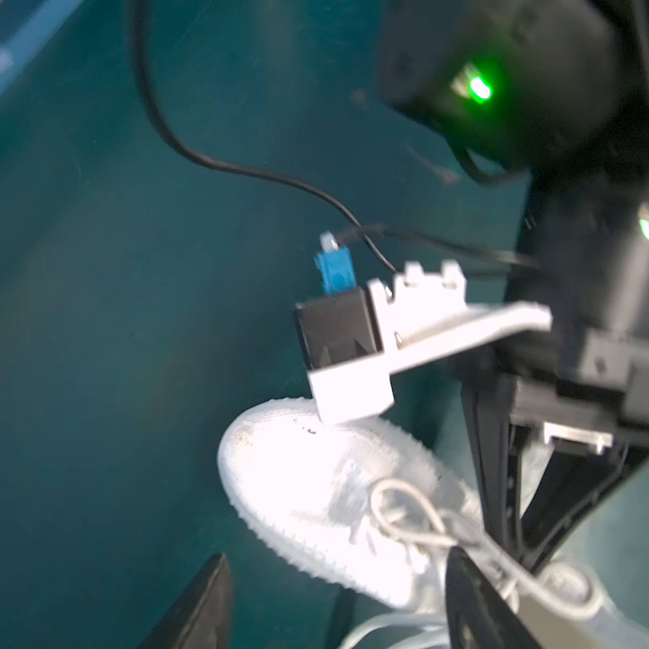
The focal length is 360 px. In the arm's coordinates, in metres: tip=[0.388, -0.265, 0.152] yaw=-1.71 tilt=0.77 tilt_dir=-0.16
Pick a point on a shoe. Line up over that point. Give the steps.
Shoe: at (305, 494)
Going straight down, the gripper lands at: (326, 516)
Offset right in the picture ≈ -0.013 m
Offset up in the picture ≈ 0.010 m
Picture right, in the arm's axes = (cos(yaw), sin(yaw)) = (cos(-1.71), sin(-1.71)) = (-0.139, -0.990)
Picture up, in the arm's axes = (-sin(yaw), cos(yaw)) = (0.990, -0.139)
Move = offset right × picture right + offset up × picture up = -0.013 × (-0.139, -0.990) + 0.010 × (0.990, -0.139) = (0.012, 0.011) m
New position = tip + move = (0.388, -0.265) + (0.012, 0.011) = (0.400, -0.254) m
Length of the move = √(0.012² + 0.011²) = 0.016 m
Lined up before moving (within 0.02 m)? 0.016 < 0.02, so yes
